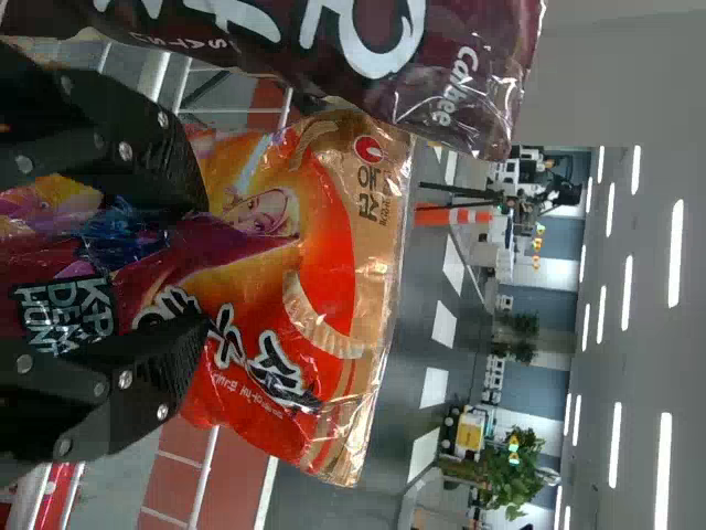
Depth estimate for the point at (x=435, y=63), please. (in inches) ~7.0 in.
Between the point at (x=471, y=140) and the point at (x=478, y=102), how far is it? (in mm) ~17 mm.
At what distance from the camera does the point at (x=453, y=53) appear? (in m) ~0.180 m.
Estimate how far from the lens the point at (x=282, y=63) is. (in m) ~0.182 m.
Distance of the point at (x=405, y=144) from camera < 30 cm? Yes.
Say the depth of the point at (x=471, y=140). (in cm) ~18.0 cm.
